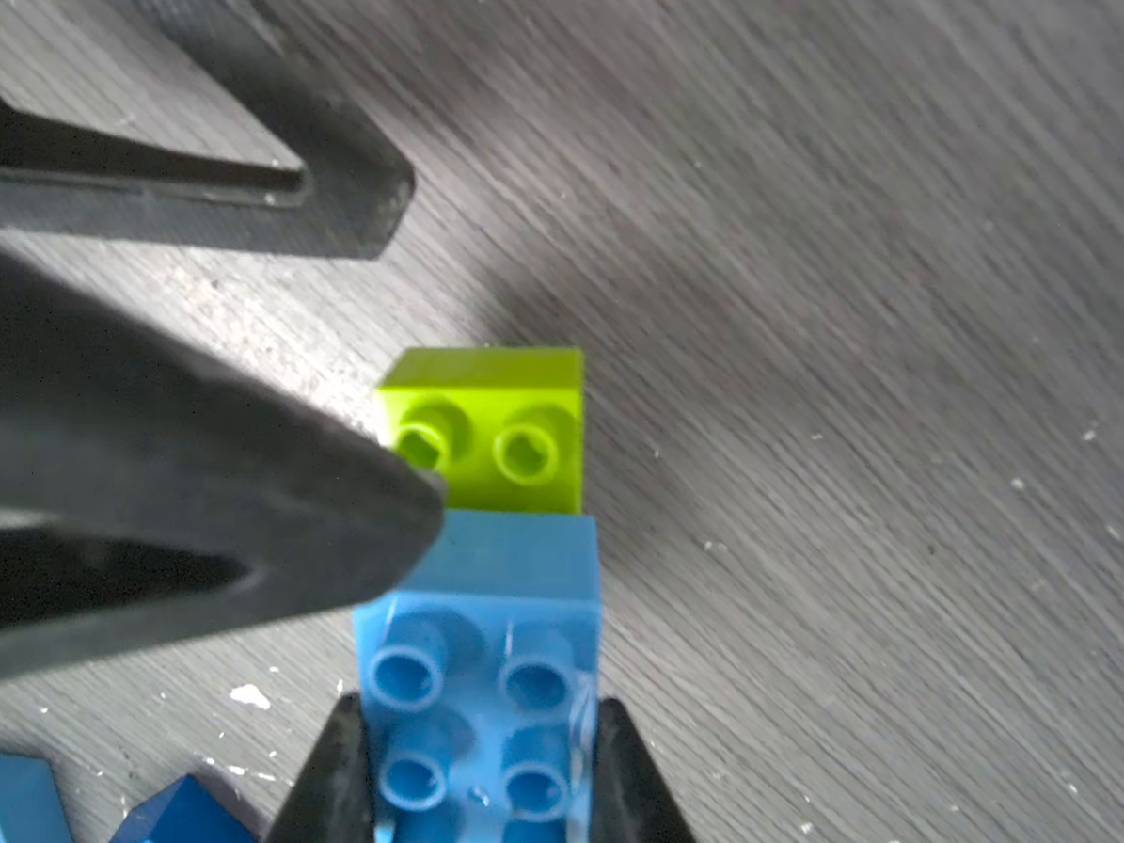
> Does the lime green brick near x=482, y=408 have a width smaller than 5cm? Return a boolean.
True
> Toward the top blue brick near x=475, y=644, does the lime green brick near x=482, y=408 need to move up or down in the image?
down
